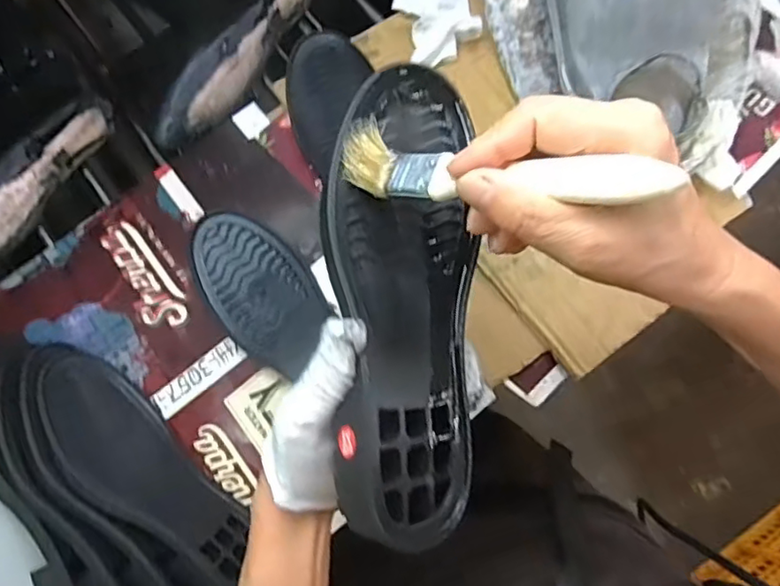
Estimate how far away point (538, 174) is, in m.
0.25
